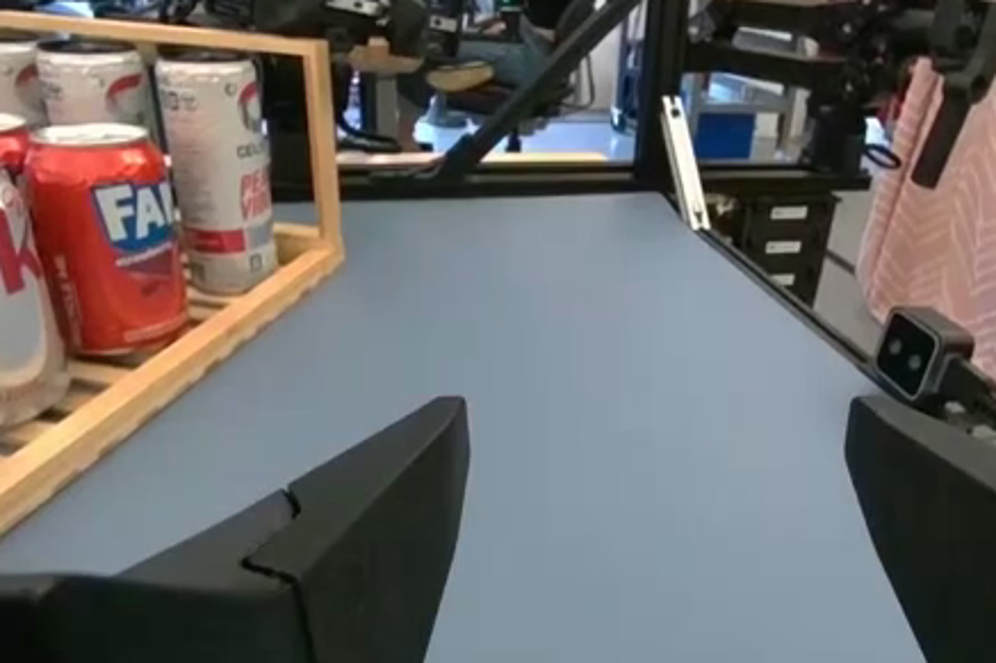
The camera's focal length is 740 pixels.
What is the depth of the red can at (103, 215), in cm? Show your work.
Physical span ≈ 12.1 cm
Edge pixels: (85, 127), (132, 349)
Span in pixels = √((132 − 85)² + (349 − 127)²) = 227 px
Distance from the camera = focal length × physical span / span in pixels = 740 × 12.1 / 227 = 39.4 cm
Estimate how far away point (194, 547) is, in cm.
6.2
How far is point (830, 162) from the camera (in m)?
0.888
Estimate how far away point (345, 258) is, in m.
0.575
